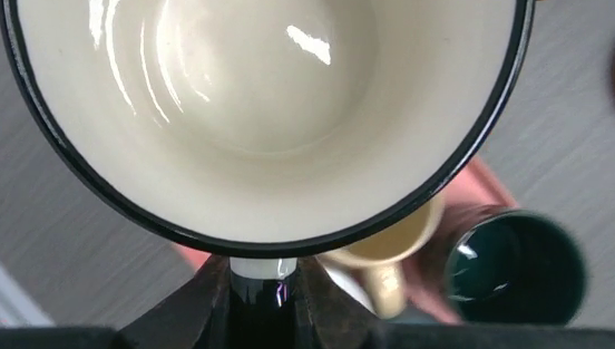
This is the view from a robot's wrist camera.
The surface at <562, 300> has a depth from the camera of 0.328 m.
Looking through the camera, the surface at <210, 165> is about 0.107 m away.
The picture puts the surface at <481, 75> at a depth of 0.090 m.
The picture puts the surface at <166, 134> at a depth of 0.106 m.
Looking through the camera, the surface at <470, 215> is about 0.344 m away.
